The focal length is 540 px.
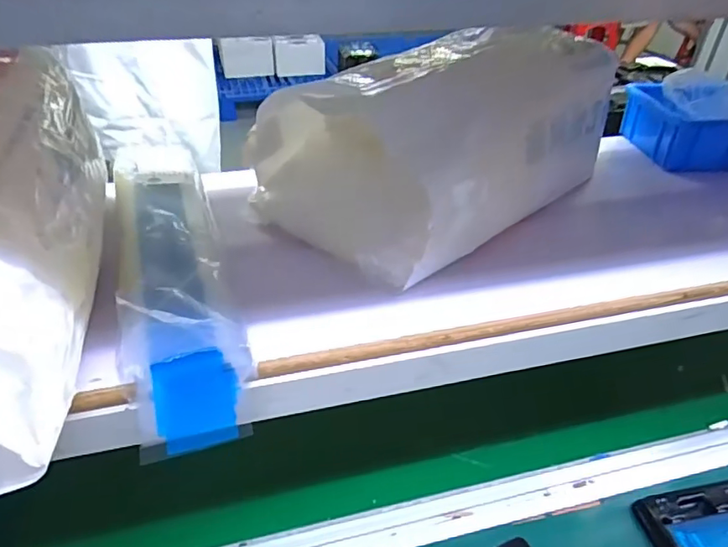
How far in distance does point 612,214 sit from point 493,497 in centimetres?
32.9

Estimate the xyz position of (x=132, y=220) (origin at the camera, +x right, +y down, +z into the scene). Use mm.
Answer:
(-205, -47, 473)

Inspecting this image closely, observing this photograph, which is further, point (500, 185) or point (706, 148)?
point (706, 148)

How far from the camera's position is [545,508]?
1.758ft

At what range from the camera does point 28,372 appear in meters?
0.280

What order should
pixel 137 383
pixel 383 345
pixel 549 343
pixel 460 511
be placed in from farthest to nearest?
pixel 460 511 → pixel 549 343 → pixel 383 345 → pixel 137 383

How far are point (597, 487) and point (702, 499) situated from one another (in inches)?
3.77

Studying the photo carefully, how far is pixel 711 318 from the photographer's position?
0.456 metres

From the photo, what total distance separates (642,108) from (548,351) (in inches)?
14.87

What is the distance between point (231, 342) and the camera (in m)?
0.360

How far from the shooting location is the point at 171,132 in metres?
1.211

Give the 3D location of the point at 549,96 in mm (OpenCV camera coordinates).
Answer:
(161, -153, 465)

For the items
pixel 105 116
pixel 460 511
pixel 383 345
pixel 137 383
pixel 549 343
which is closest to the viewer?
pixel 137 383

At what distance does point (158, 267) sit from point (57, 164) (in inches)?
3.97

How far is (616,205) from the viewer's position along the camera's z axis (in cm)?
59.4

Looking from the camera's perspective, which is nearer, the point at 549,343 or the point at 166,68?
the point at 549,343

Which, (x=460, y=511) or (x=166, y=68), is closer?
(x=460, y=511)

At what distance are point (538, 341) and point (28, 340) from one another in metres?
0.360

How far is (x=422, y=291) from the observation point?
0.437m

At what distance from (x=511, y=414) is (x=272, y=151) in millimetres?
418

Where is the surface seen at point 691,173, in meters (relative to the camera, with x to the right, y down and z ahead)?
(0.370, -0.113, 0.605)

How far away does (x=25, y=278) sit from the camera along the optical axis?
29.1cm

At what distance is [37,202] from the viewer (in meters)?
0.333
